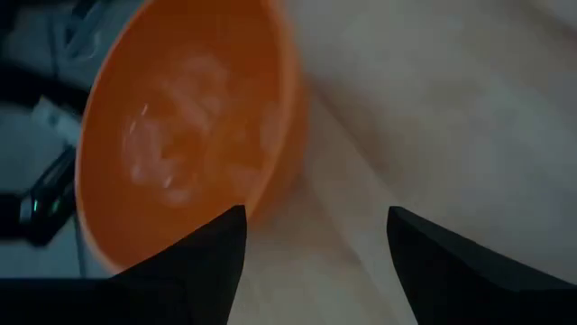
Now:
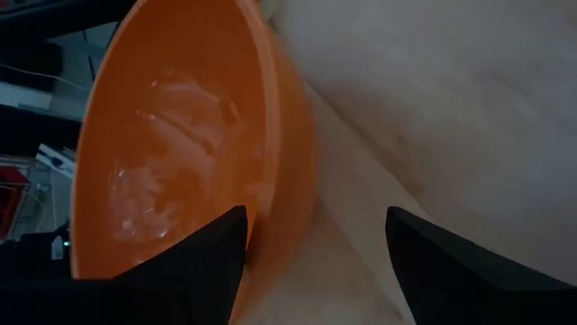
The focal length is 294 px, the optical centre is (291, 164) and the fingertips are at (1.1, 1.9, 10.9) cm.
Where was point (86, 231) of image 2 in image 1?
[92, 173]
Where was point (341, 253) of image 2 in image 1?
[314, 213]
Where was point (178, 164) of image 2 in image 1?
[183, 125]
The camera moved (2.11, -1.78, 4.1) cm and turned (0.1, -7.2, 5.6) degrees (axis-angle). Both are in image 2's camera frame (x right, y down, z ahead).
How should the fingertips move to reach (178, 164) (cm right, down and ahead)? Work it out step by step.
Same point in image 1: (183, 125)
Lens distortion: small
Without the rotation = (183, 125) rotated by (-0.1, 7.2, -5.6) degrees = (220, 136)
Disparity in x = 220 - 178 = 42 px
Pixels from centre = 220 - 291 = -71 px
Depth = (focal length × move right - pixels from centre × move ahead) / disparity = (294 × 2.11 - (-71) × 4.1) / 42 = (620.34 - (-291.1)) / 42 = 911.44 / 42 = 21.7 cm
Right of the camera = (x - centre x) × depth / focal length = (178 - 291) × 21.7 / 294 = -8.3 cm
Down from the camera = (y - centre y) × depth / focal length = (164 - 164) × 21.7 / 294 = 0.0 cm
Offset = (right, down, depth) - fingertips = (-8.3, 0.0, 21.7) - (1.1, 1.9, 10.9) = (-9.4, -1.9, 10.8) cm
Would closing now pinch that exact spot? no
